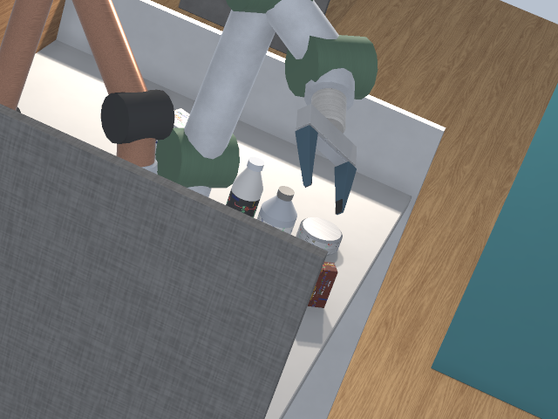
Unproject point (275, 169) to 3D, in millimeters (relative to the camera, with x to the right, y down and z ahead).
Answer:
(-6, -82, 2966)

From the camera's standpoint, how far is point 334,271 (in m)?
2.545

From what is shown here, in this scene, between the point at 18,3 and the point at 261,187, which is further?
the point at 261,187

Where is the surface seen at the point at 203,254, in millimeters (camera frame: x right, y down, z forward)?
(-96, 57, 1834)

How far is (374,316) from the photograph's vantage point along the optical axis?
4200 millimetres

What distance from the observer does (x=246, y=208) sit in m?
2.632

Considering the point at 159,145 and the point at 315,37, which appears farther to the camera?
the point at 159,145

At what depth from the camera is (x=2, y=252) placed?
1936 mm

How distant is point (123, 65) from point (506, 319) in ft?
6.617

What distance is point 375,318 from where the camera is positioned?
13.759 feet

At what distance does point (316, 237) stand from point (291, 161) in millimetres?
337

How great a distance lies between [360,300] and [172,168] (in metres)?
0.852

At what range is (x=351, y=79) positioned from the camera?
7.479 ft

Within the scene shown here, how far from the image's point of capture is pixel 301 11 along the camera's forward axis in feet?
7.442

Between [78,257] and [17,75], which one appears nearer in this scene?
[78,257]

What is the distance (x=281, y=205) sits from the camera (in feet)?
8.530

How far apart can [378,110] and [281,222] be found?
1.623 feet

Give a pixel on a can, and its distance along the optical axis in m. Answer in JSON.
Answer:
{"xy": [320, 234], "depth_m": 2.732}
